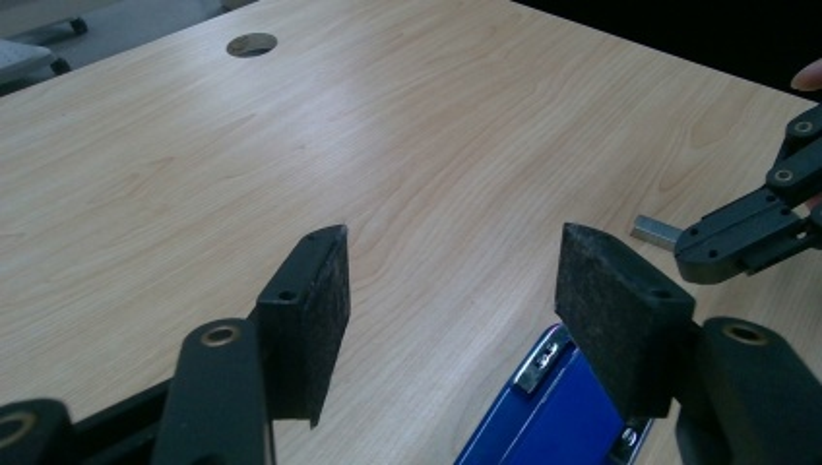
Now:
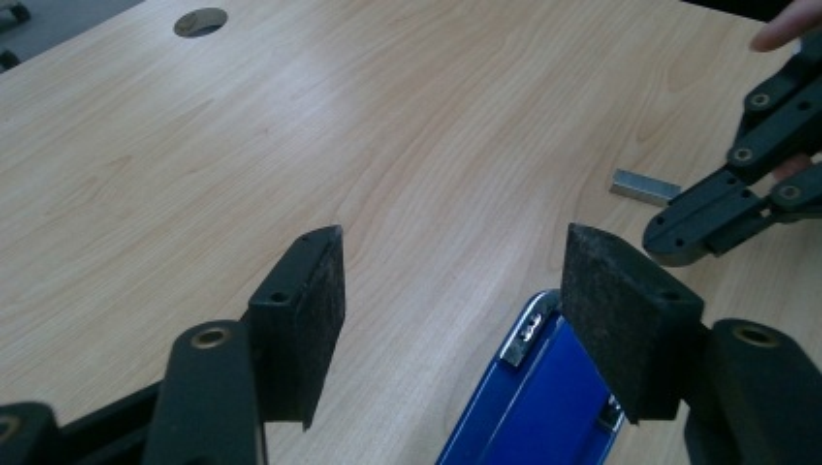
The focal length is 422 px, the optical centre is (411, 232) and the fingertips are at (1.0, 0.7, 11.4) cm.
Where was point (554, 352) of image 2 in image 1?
[568, 381]
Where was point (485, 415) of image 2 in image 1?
[496, 438]
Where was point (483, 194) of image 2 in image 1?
[506, 226]
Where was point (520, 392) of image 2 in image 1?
[533, 417]
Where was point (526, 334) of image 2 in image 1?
[541, 361]
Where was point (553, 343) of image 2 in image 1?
[568, 373]
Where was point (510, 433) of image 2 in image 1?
[521, 456]
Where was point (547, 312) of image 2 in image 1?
[563, 343]
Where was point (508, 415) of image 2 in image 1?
[520, 439]
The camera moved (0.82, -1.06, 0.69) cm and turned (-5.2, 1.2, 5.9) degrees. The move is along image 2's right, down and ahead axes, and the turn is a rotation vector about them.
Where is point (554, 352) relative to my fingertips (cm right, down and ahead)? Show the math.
Match in image 1: (568, 381)
Lens distortion: small
With the camera's turn undone = (568, 381) rotated by (5.2, -1.2, -5.9) degrees = (566, 323)
Parallax in y = 323 - 352 = -29 px
Pixels from centre = 323 - 232 = 91 px
Depth = (focal length * move down - pixels from centre * move ahead) / parallax = (422 * (-1.06) - 91 * 0.69) / (-29) = (-447.32 - 62.79) / (-29) = -510.11 / (-29) = 17.6 cm
Right of the camera = (x - centre x) * depth / focal length = (554 - 411) * 17.6 / 422 = 6.0 cm
Down from the camera = (y - centre y) * depth / focal length = (352 - 232) * 17.6 / 422 = 5.0 cm
From the fingertips = (right, down, depth) - fingertips = (6.0, 5.0, 17.6) - (1.0, 0.7, 11.4) = (5.0, 4.3, 6.2) cm
Between the fingers? no
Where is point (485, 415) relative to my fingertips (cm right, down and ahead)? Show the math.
Match in image 1: (496, 438)
Lens distortion: small
With the camera's turn undone = (496, 438) rotated by (5.2, -1.2, -5.9) degrees = (502, 383)
Parallax in y = 383 - 415 = -32 px
Pixels from centre = 383 - 232 = 151 px
Depth = (focal length * move down - pixels from centre * move ahead) / parallax = (422 * (-1.06) - 151 * 0.69) / (-32) = (-447.32 - 104.19) / (-32) = -551.51 / (-32) = 17.2 cm
Right of the camera = (x - centre x) * depth / focal length = (485 - 411) * 17.2 / 422 = 3.0 cm
Down from the camera = (y - centre y) * depth / focal length = (415 - 232) * 17.2 / 422 = 7.5 cm
From the fingertips = (right, down, depth) - fingertips = (3.0, 7.5, 17.2) - (1.0, 0.7, 11.4) = (2.0, 6.8, 5.8) cm
Between the fingers? no
